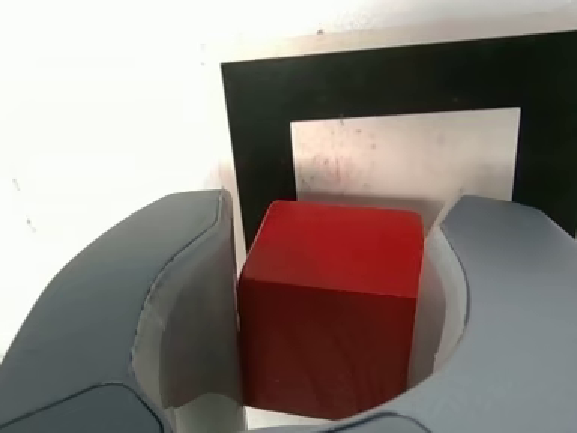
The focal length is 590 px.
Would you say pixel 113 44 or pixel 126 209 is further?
pixel 126 209

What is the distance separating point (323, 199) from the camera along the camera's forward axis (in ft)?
0.597

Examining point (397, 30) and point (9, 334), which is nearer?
point (397, 30)

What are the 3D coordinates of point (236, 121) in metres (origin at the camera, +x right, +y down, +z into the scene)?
(-0.016, -0.028, 0.174)

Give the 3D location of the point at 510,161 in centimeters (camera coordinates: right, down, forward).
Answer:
(6.1, -1.5, 17.0)

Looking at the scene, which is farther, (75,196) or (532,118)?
(75,196)

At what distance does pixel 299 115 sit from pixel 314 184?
0.022 metres

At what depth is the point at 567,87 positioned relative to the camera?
0.524ft

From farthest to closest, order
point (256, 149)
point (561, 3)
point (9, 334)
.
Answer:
1. point (9, 334)
2. point (256, 149)
3. point (561, 3)

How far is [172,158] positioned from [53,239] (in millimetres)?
57

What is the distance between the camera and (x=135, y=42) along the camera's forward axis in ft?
0.550

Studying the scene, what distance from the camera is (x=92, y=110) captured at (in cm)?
17.8

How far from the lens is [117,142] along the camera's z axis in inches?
7.17

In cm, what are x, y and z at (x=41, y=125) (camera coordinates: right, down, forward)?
(-7.9, -2.9, 18.3)

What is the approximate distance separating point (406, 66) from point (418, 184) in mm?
34

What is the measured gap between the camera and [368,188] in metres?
0.178

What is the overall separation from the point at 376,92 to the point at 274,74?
29mm

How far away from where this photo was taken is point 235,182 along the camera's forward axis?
0.183 meters

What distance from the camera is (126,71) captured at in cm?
17.2

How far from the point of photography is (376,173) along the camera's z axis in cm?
17.6

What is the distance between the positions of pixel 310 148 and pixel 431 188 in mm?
37

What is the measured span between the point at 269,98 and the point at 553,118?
0.076 metres

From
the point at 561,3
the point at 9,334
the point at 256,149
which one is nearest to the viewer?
the point at 561,3
